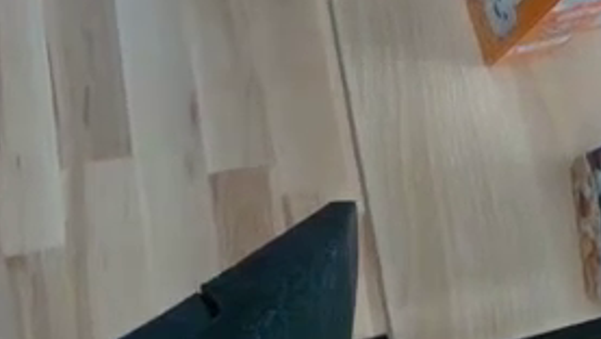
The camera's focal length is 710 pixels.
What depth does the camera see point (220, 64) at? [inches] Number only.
19.8

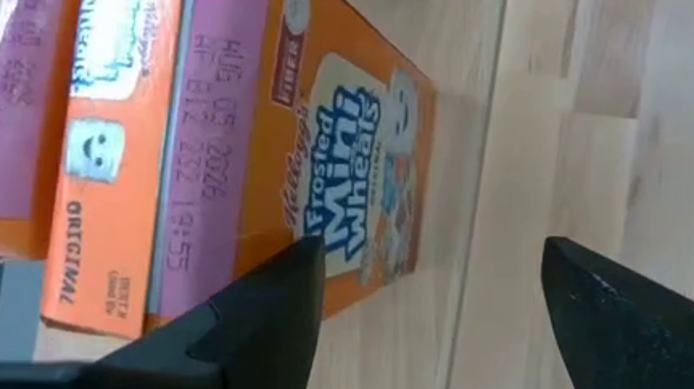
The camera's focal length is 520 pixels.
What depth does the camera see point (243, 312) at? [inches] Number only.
2.9

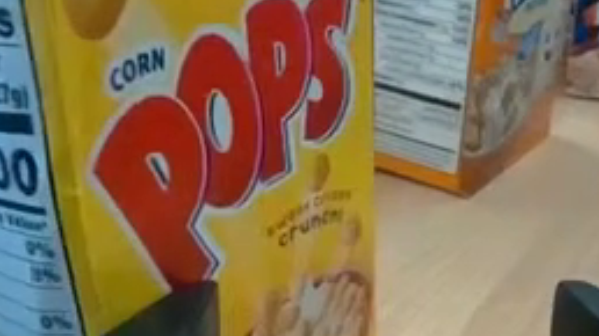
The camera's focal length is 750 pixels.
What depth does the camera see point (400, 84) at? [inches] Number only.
9.6

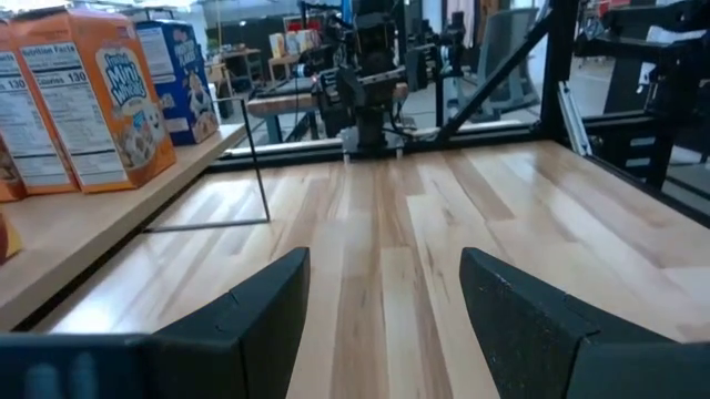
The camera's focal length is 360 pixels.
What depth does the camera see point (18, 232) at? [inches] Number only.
8.8

